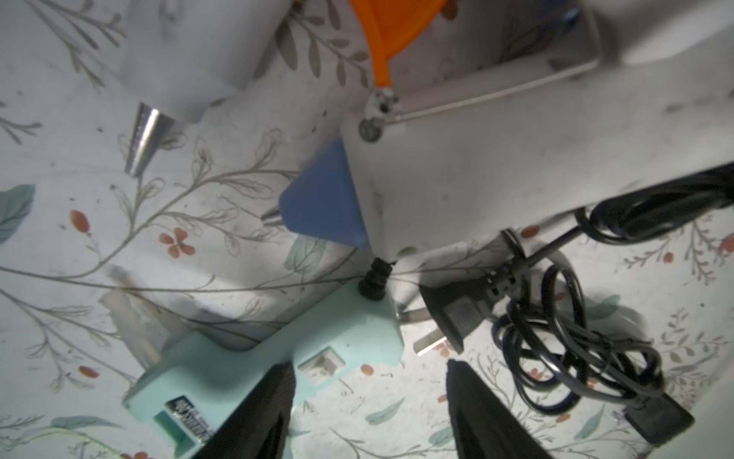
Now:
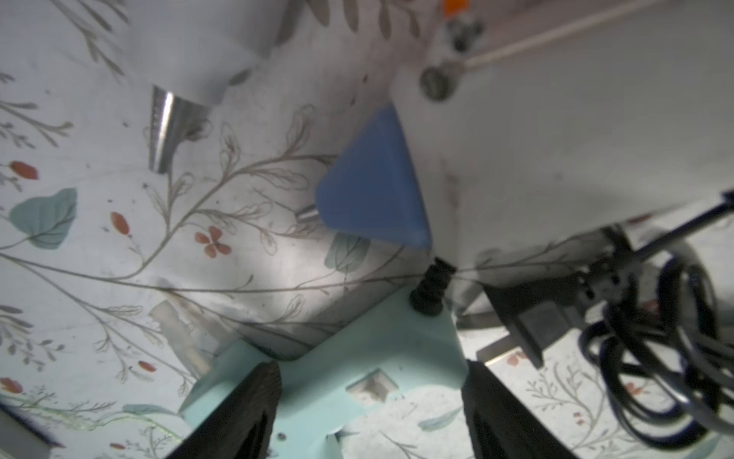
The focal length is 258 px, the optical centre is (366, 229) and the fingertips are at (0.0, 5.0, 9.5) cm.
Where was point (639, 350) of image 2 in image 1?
[529, 336]
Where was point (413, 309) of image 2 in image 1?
[359, 294]
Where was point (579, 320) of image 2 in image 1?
[488, 313]
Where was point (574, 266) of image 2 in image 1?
[486, 270]
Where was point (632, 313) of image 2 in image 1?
[526, 307]
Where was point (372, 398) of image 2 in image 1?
[322, 373]
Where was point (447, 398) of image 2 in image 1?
[391, 391]
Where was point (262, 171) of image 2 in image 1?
[231, 180]
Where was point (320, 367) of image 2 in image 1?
[271, 354]
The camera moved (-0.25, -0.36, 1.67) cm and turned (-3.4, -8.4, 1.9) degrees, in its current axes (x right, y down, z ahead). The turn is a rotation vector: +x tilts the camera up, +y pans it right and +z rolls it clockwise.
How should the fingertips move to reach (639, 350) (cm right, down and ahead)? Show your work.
Same point in image 1: (529, 336)
Lens distortion: small
Corrected for the turn = (529, 336) rotated by (3.4, 8.4, -1.9) degrees = (587, 323)
Shift in x = 587 - 639 = -52 px
Pixels from centre = 587 - 366 = 221 px
Depth = (focal length × move right - pixels from centre × move ahead) / shift = (258 × (-0.25) - 221 × 1.67) / (-52) = (-64.5 - 369.07) / (-52) = -433.57 / (-52) = 8.3 cm
Right of the camera ≈ 8.8 cm
Down from the camera ≈ 3.7 cm
From the fingertips = (right, down, depth) - fingertips = (8.8, 3.7, 8.3) - (0.0, 5.0, 9.5) = (8.8, -1.3, -1.2) cm
Between the fingers? no
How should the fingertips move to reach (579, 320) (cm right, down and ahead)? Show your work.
Same point in image 1: (488, 313)
Lens distortion: small
Corrected for the turn = (488, 313) rotated by (3.4, 8.4, -1.9) degrees = (538, 298)
Shift in x = 538 - 579 = -41 px
Pixels from centre = 538 - 366 = 172 px
Depth = (focal length × move right - pixels from centre × move ahead) / shift = (258 × (-0.25) - 172 × 1.67) / (-41) = (-64.5 - 287.24) / (-41) = -351.74 / (-41) = 8.6 cm
Right of the camera = (x - centre x) × depth / focal length = (579 - 366) × 8.6 / 258 = 7.1 cm
Down from the camera = (y - centre y) × depth / focal length = (320 - 229) × 8.6 / 258 = 3.0 cm
From the fingertips = (right, down, depth) - fingertips = (7.1, 3.0, 8.6) - (0.0, 5.0, 9.5) = (7.1, -2.0, -0.9) cm
Between the fingers? no
